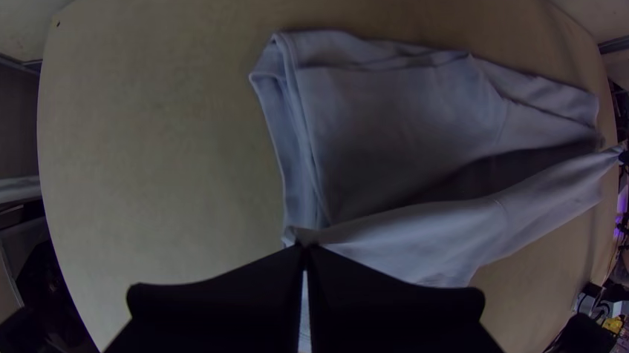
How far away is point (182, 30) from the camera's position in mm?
180

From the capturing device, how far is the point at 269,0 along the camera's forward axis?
18.9 cm

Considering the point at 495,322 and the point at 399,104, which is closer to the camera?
the point at 399,104

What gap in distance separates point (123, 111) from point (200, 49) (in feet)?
0.292

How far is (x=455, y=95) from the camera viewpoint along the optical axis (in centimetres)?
19.5

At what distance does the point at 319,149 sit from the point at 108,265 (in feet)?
0.762

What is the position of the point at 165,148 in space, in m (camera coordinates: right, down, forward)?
(-0.121, -0.024, 0.185)

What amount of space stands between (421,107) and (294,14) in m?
0.135

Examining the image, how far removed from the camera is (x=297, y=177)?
18.9cm

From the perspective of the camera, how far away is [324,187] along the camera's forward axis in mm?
185

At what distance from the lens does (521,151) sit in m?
0.211

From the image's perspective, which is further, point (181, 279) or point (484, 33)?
point (484, 33)

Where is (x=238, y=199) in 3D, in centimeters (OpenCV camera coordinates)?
(-6.0, 1.8, 19.4)

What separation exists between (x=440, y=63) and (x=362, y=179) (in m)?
0.130

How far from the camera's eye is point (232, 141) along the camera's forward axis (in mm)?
192

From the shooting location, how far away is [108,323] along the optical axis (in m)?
0.181

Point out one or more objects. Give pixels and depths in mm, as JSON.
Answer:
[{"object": "shirt", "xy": [410, 111], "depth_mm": 192}]
